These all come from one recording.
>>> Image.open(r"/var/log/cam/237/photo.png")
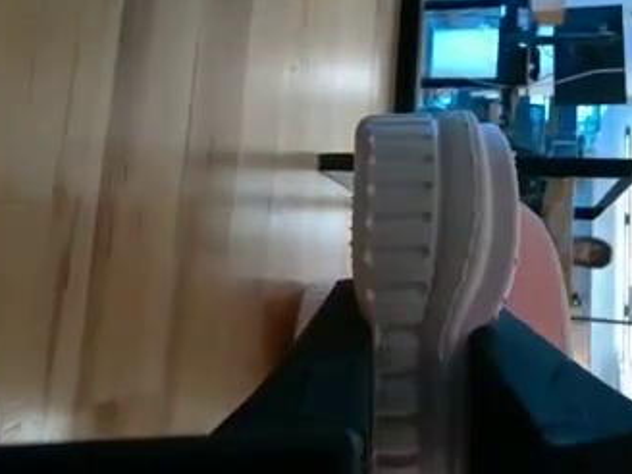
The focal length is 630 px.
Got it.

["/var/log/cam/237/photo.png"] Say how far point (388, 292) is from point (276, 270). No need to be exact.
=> Approximately 9 inches
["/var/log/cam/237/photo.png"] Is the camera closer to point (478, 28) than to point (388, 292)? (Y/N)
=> N
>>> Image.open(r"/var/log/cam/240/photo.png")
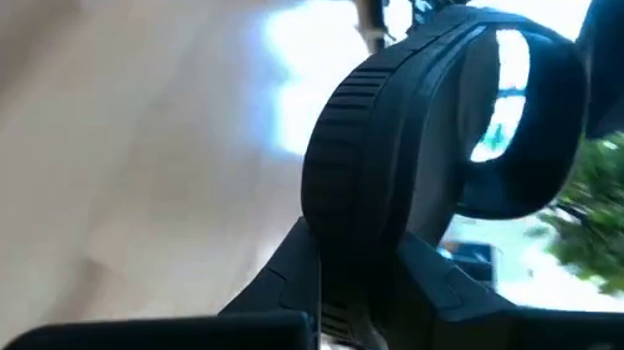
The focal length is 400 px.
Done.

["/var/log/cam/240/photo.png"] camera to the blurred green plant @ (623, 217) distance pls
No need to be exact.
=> Approximately 20 inches
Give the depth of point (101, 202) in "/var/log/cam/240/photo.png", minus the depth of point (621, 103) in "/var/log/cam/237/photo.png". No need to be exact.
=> -114 inches
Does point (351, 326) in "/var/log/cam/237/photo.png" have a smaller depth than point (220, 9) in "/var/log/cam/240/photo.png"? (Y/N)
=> Y
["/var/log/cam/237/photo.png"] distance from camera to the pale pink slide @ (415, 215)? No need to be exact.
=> Approximately 4 inches
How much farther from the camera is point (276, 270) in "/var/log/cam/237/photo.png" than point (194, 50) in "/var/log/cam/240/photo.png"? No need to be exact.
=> 6 inches
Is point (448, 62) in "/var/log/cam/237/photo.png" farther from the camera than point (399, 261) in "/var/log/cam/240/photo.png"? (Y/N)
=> Y
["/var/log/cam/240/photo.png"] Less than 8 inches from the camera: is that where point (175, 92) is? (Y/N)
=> Y
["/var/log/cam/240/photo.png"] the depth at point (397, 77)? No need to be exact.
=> Approximately 4 inches
